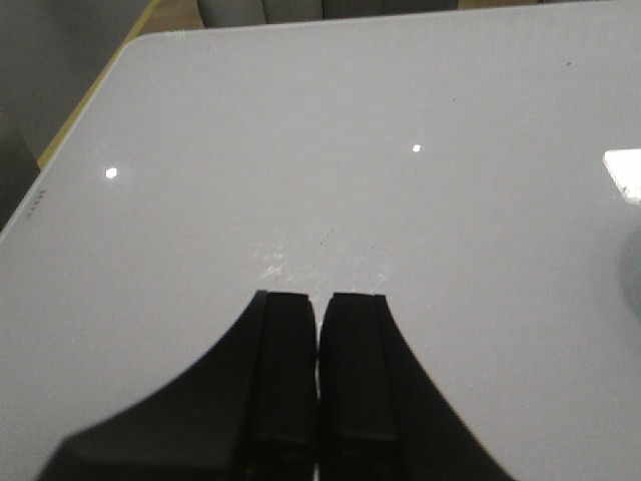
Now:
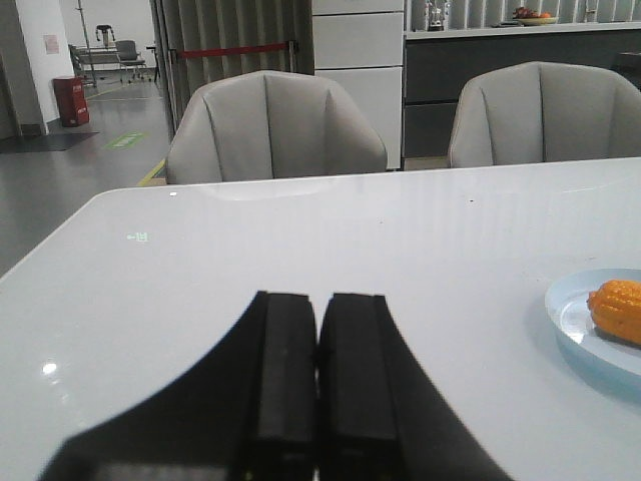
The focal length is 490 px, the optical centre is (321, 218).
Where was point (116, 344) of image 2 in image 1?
[168, 269]
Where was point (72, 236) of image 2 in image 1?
[107, 112]
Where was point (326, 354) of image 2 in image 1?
on the gripper
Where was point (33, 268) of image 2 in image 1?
[72, 157]
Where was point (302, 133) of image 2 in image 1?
out of view
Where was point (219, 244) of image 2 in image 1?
[265, 128]
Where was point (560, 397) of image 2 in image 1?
out of view
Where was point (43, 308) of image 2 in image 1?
[90, 215]
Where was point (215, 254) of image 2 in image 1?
[261, 144]
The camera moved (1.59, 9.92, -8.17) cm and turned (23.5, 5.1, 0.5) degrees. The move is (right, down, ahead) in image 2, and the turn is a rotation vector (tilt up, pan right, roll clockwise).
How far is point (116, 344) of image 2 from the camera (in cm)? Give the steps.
Same point in image 1: (168, 269)
Lens distortion: small
With the camera's turn undone = (168, 269) rotated by (-23.5, -5.1, -0.5) degrees = (93, 503)
Parallax in y = 503 - 344 = 159 px
Pixels from centre = 503 - 218 = 285 px
Depth = (focal length * move down - pixels from centre * move ahead) / parallax = (490 * 9.92 - 285 * (-8.17)) / 159 = (4860.8 - (-2328.45)) / 159 = 7189.25 / 159 = 45.2 cm
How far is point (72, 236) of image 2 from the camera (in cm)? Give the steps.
Same point in image 1: (107, 112)
Lens distortion: small
With the camera's turn undone = (107, 112) rotated by (-23.5, -5.1, -0.5) degrees = (53, 318)
Parallax in y = 318 - 236 = 82 px
Pixels from centre = 318 - 218 = 100 px
Depth = (focal length * move down - pixels from centre * move ahead) / parallax = (490 * 9.92 - 100 * (-8.17)) / 82 = (4860.8 - (-817)) / 82 = 5677.8 / 82 = 69.2 cm
